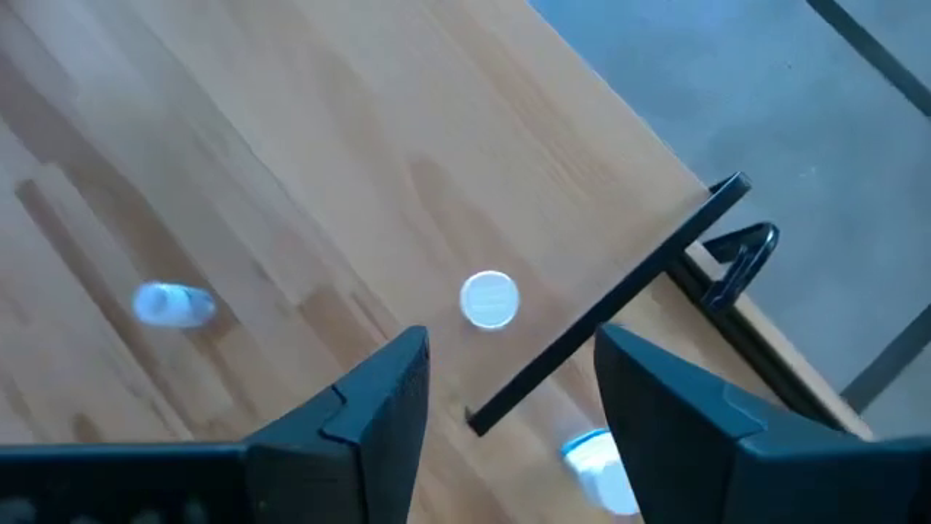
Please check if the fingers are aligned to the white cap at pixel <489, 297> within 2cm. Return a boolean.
False
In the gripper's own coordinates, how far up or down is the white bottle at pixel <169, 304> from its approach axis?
10.1cm down
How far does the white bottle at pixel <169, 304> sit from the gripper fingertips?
Around 34.7cm
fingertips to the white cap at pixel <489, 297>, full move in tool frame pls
0.4cm left; 3.5cm down; 10.0cm forward
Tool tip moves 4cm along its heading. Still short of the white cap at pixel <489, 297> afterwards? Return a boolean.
True
